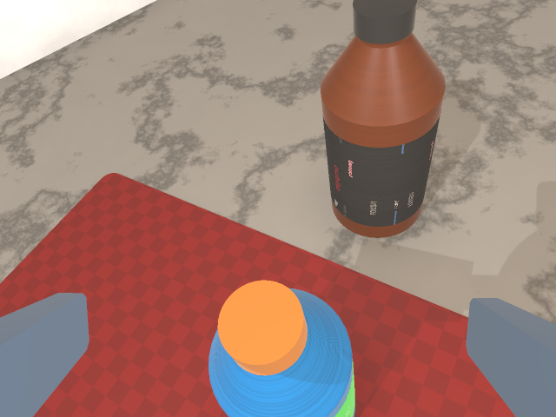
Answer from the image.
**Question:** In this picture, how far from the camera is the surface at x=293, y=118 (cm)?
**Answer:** Around 39 cm.

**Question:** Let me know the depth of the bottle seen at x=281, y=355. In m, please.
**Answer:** Around 0.13 m.

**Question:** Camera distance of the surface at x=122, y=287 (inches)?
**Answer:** Around 12 in.

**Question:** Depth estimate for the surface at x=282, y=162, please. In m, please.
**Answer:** Around 0.36 m.

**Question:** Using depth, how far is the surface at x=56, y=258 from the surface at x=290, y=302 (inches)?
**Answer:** Around 11 in.

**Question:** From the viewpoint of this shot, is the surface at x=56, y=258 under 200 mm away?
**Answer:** No.

